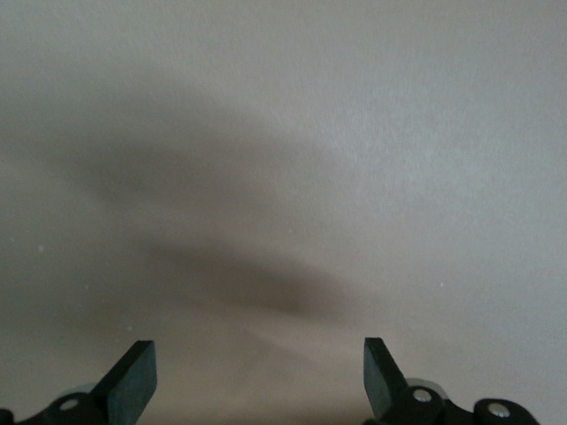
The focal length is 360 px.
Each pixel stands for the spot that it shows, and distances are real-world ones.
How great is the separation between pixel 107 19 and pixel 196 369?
190 millimetres

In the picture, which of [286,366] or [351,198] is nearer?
[351,198]

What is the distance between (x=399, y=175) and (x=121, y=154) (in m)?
0.142

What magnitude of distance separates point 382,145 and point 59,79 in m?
0.162

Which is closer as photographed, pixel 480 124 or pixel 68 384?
pixel 480 124

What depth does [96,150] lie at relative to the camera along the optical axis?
0.178 m

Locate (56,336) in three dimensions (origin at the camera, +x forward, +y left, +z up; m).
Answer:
(0.201, 0.130, -0.071)

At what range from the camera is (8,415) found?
9.9 cm

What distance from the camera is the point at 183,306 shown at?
0.647 ft

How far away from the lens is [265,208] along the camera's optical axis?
0.608ft

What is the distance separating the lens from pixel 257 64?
0.170m

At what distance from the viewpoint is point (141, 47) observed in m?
0.168

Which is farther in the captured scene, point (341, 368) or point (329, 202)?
point (341, 368)

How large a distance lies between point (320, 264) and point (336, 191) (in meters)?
0.041

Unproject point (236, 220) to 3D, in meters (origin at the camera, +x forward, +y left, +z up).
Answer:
(0.187, 0.025, -0.004)

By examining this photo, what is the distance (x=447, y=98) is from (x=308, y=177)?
79mm

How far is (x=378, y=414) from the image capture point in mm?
122

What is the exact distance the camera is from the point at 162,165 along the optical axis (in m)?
0.180

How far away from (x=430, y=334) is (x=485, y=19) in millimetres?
166

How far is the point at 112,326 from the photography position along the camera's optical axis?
0.655ft

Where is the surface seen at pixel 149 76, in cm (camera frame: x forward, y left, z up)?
(17.1, 6.5, 6.6)
